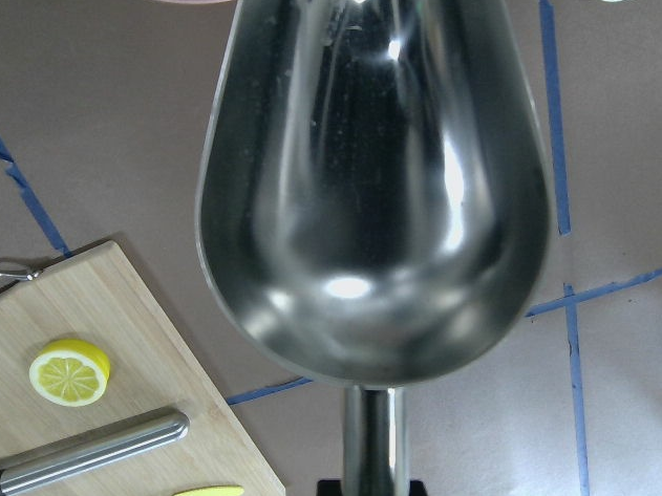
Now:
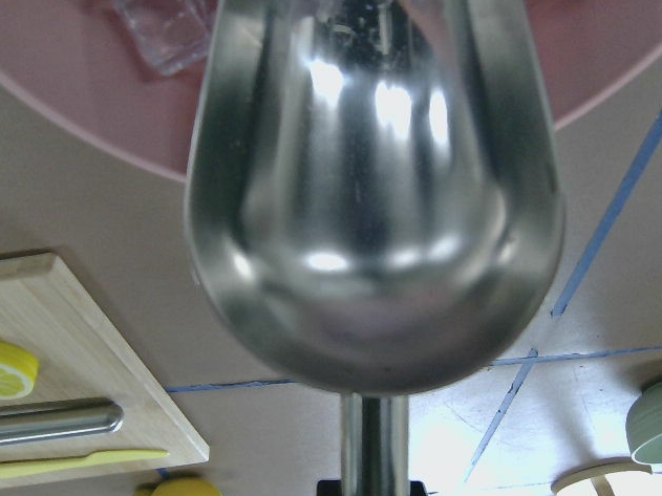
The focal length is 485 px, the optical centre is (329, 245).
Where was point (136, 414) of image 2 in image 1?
[202, 428]
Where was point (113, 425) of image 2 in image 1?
[180, 430]
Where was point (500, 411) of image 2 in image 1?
[576, 386]
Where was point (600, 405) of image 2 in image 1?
out of view
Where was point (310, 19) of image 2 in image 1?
out of view
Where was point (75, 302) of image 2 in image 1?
[131, 282]
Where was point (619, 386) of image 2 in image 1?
out of view
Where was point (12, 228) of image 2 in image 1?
[80, 220]
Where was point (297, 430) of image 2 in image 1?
hidden
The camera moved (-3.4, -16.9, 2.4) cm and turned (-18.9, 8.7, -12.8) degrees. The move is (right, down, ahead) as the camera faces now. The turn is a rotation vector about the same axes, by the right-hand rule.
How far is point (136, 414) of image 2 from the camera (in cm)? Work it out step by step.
Match in image 1: (202, 428)
Lens distortion: small
Without the rotation = (202, 428) rotated by (18.9, -8.7, 12.8) degrees = (109, 226)
Parallax in y = 226 - 414 = -188 px
Pixels from centre = 226 - 245 = -19 px
Depth = (focal length * move down - pixels from centre * move ahead) / parallax = (485 * (-16.9) - (-19) * 2.4) / (-188) = (-8196.5 - (-45.6)) / (-188) = -8150.9 / (-188) = 43.4 cm
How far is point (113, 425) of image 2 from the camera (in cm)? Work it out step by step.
Match in image 1: (180, 430)
Lens distortion: small
Without the rotation = (180, 430) rotated by (18.9, -8.7, 12.8) degrees = (85, 224)
Parallax in y = 224 - 425 = -201 px
Pixels from centre = 224 - 245 = -21 px
Depth = (focal length * move down - pixels from centre * move ahead) / parallax = (485 * (-16.9) - (-21) * 2.4) / (-201) = (-8196.5 - (-50.4)) / (-201) = -8146.1 / (-201) = 40.5 cm
